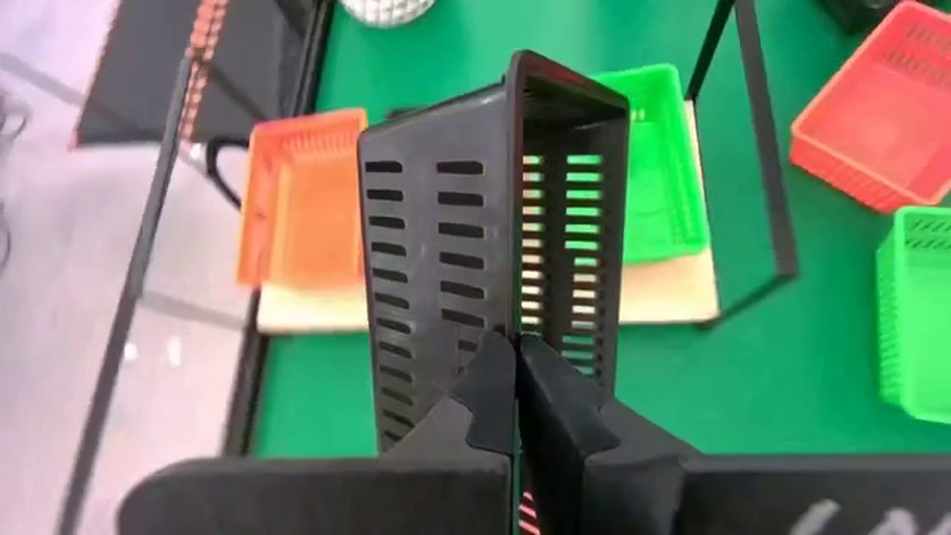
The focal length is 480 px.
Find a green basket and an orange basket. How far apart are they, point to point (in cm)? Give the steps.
Green basket: at (913, 260), depth ≈ 38.3 cm
Orange basket: at (870, 128), depth ≈ 41.8 cm
Offset in the image plane ≈ 11.7 cm
Depth offset = 41.8 − 38.3 = 3.5 cm
Distance = √(offset in the image plane² + depth offset²) = √(11.7² + 3.5²) = 12.2 cm
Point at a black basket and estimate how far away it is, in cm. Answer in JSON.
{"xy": [494, 170], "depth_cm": 10.5}
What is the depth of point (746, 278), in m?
0.409
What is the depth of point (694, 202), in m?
0.357
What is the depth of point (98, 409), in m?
1.322
